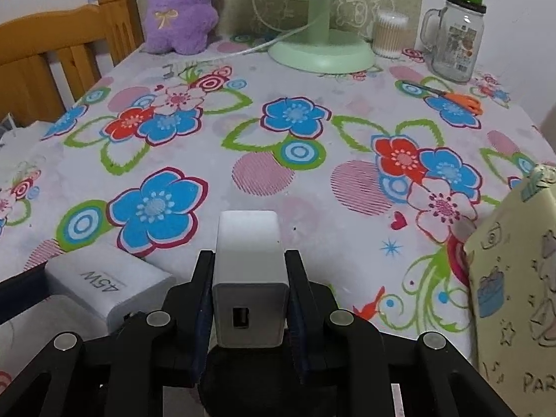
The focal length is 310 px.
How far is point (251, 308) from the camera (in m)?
0.100
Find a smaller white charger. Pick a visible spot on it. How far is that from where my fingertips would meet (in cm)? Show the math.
Where the fingertips would meet: at (251, 267), depth ≈ 12.9 cm
Smaller white charger: at (249, 276), depth ≈ 9.8 cm
Forward = object depth − fingertip depth = 9.8 − 12.9 = -3.1 cm
Right of the fingertips ≈ -0.1 cm
Down from the fingertips ≈ -0.6 cm
Total distance = √(forward² + right² + down²) = √((-3.1)² + (-0.1)² + (-0.6)²) = 3.2 cm
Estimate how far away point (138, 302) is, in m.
0.119
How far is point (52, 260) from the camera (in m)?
0.131
